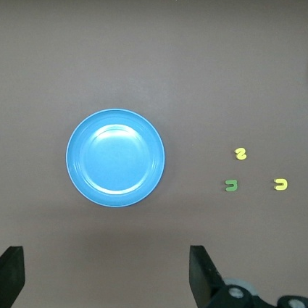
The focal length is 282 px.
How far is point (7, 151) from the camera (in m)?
0.590
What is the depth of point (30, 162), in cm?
58.9
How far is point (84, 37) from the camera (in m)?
0.585
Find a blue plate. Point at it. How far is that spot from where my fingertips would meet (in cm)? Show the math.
Where the fingertips would meet: pixel (107, 251), depth ≈ 16.4 cm
Blue plate: pixel (115, 159), depth ≈ 58.1 cm
Forward = object depth − fingertip depth = 58.1 − 16.4 = 41.7 cm
Right of the fingertips ≈ -1.0 cm
Down from the fingertips ≈ -3.4 cm
Straight-line distance = √(forward² + right² + down²) = √(41.7² + (-1.0)² + (-3.4)²) = 41.9 cm
